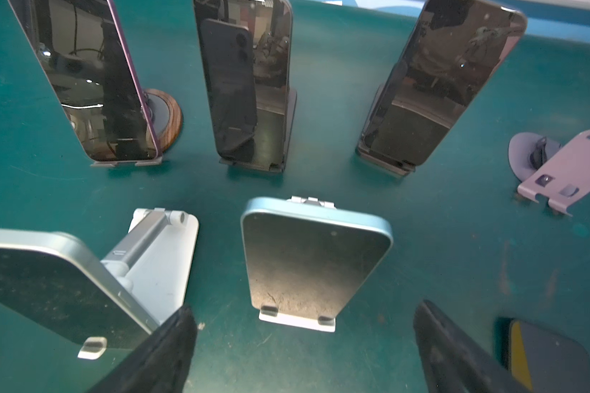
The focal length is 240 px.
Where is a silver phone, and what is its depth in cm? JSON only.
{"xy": [41, 289], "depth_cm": 12.2}
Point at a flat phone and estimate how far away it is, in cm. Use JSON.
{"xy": [553, 360], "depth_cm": 22.7}
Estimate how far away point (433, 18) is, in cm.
18.2
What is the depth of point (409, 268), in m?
0.252
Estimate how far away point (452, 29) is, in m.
0.182
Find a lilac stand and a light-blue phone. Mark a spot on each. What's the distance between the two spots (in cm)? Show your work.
Lilac stand: at (578, 167), depth ~ 25.6 cm
Light-blue phone: at (312, 256), depth ~ 12.8 cm
Gap across the image ~ 29.8 cm
Depth gap = 25.6 - 12.8 = 12.8 cm
Straight-line distance = sqrt(gap across the image**2 + depth gap**2) = sqrt(29.8**2 + 12.8**2) = 32.4 cm
